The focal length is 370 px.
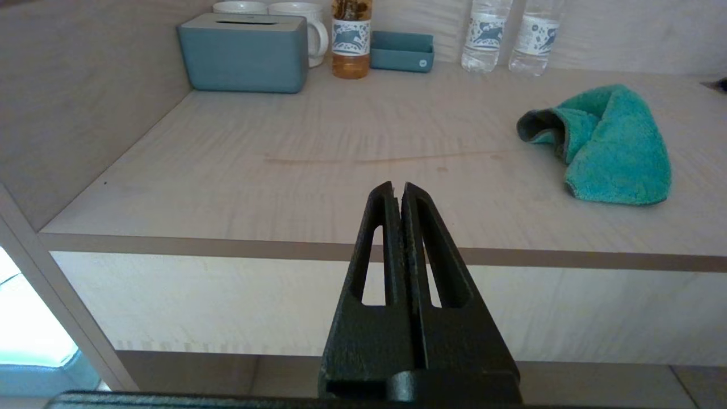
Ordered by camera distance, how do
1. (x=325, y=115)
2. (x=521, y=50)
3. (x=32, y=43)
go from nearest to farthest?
(x=32, y=43)
(x=325, y=115)
(x=521, y=50)

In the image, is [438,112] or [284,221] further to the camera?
[438,112]

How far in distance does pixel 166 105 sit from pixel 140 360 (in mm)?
314

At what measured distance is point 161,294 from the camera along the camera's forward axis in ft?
1.115

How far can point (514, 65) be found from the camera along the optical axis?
2.194 feet

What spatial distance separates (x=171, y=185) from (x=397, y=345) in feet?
1.146

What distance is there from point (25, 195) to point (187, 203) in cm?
11.4

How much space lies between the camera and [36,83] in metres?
0.291

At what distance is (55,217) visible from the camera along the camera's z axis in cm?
31.5

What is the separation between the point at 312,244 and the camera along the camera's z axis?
0.307 m

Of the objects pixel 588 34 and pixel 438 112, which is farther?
pixel 588 34

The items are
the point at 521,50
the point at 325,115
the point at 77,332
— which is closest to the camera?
the point at 77,332

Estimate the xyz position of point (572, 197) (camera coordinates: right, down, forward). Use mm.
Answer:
(208, -11, 369)

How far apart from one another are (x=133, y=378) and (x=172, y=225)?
0.240m

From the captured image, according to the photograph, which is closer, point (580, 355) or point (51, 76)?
point (51, 76)

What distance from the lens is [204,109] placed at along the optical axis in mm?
490

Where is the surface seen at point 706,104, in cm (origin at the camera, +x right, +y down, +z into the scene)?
(55.9, -17.1, 60.2)

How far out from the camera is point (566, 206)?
35.8cm

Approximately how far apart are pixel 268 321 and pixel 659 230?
0.377 metres

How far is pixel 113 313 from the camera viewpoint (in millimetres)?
357

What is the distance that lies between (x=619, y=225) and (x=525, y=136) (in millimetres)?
166

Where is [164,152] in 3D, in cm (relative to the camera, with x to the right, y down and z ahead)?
(-22.0, -6.2, 40.5)

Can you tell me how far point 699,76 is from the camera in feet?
2.373
